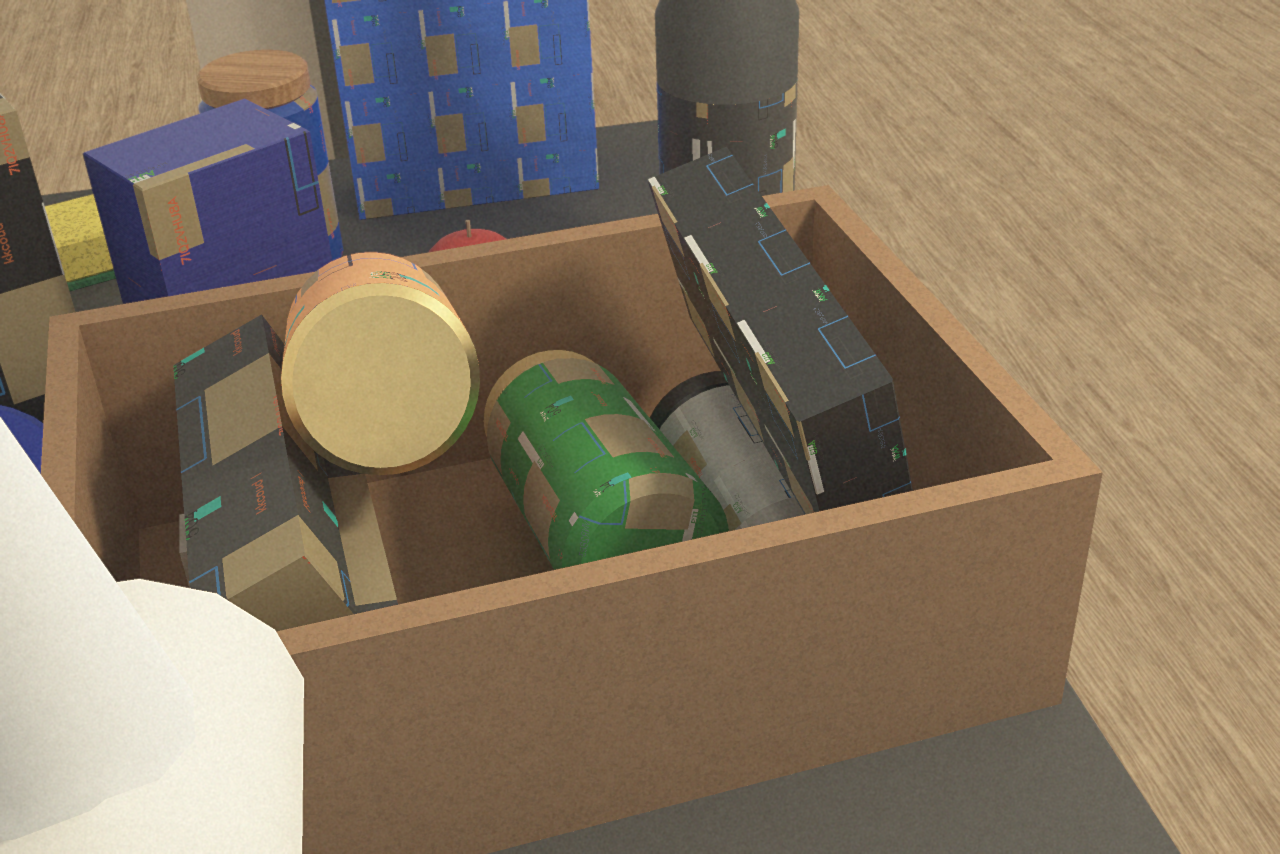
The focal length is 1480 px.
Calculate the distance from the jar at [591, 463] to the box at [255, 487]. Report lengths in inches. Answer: 5
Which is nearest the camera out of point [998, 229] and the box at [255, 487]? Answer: box at [255, 487]
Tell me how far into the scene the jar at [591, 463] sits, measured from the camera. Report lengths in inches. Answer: 24
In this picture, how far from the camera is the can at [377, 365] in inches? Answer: 22
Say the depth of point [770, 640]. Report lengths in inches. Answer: 21
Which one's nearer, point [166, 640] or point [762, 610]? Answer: point [166, 640]
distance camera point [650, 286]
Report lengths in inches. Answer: 29
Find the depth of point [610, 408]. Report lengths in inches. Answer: 25
